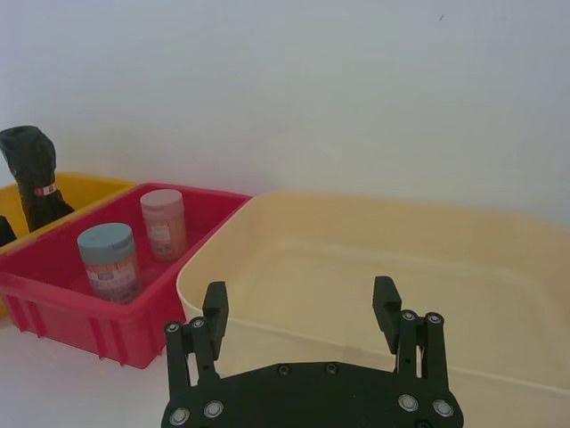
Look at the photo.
How far apart, point to point, are pixel [411, 146] and pixel [351, 36] in inches? Roughly is fine. Leave out the unit. 5
How far apart, point to point, are pixel [321, 370] and pixel [443, 20] in inches? Roughly is fine. Leave out the unit. 14
How far apart, point to point, are pixel [215, 187] and pixel [58, 185] in inches? Roughly is fine. Leave out the unit. 10
